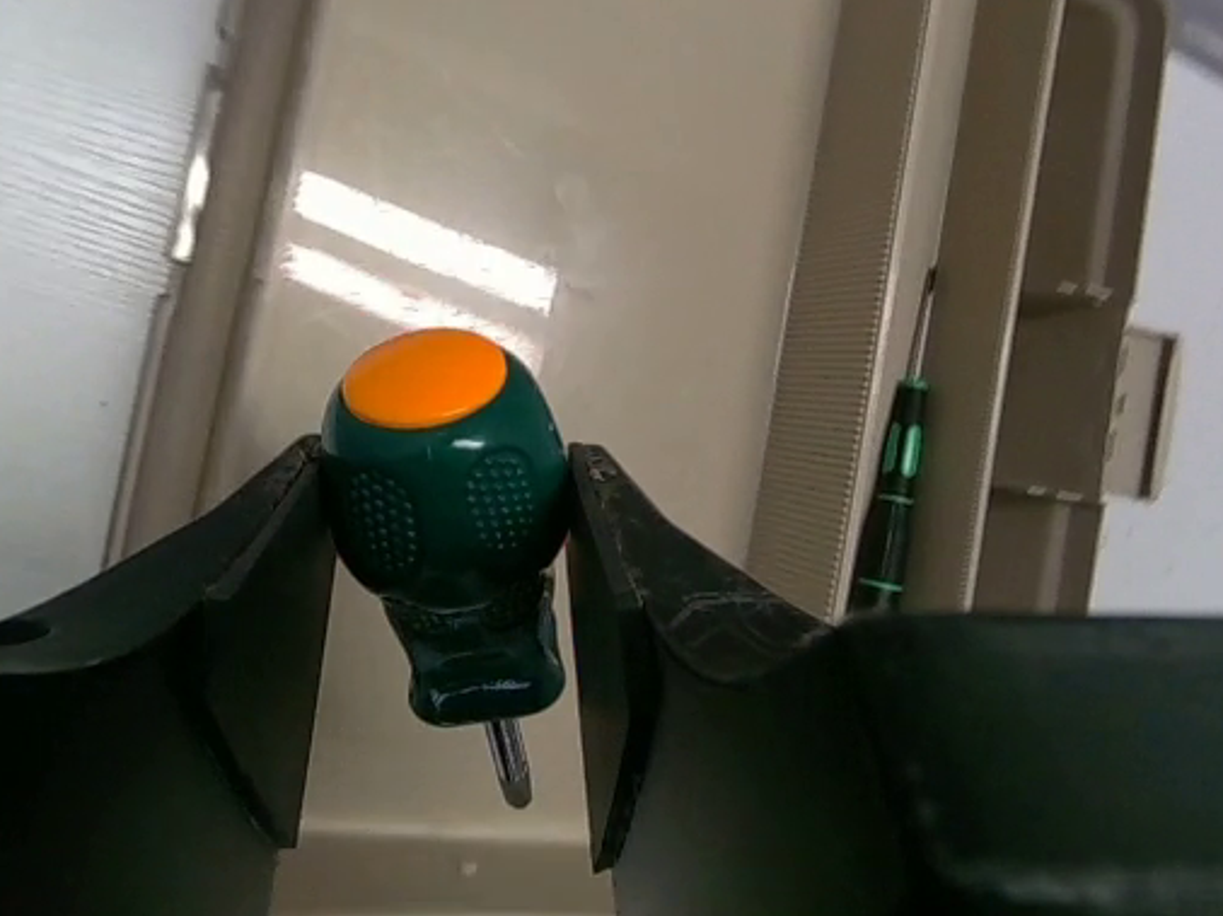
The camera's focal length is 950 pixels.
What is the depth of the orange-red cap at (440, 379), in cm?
13.7
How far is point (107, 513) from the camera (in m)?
0.413
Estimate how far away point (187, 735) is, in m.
0.073
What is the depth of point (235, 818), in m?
0.085
